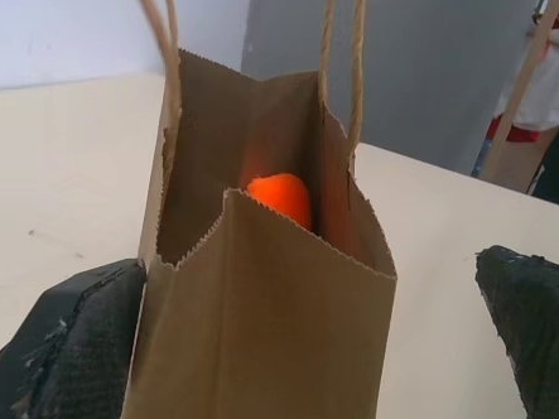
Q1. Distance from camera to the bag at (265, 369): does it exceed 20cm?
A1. no

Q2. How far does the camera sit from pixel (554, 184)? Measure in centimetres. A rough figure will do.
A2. 85cm

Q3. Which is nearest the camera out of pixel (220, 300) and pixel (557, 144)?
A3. pixel (220, 300)

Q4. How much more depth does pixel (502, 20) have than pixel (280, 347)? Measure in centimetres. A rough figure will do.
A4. 78cm

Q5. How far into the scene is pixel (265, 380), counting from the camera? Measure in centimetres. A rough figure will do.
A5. 11cm

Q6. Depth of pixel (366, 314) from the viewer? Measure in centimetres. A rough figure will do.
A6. 11cm

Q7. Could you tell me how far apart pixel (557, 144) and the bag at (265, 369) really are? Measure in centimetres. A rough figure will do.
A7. 89cm

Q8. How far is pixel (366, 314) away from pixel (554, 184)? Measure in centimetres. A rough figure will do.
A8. 87cm

